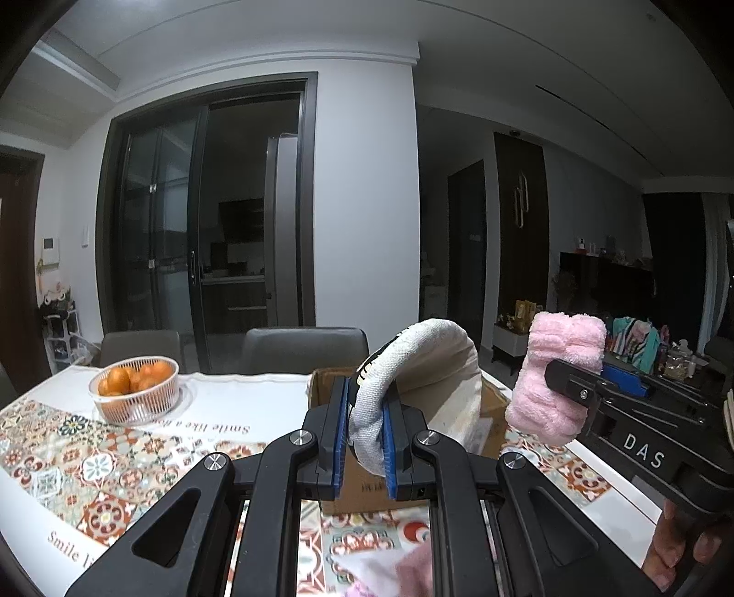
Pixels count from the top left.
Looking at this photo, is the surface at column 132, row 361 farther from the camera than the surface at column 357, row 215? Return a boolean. False
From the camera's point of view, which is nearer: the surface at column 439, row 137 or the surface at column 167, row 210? The surface at column 167, row 210
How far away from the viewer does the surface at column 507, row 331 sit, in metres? 2.30 metres
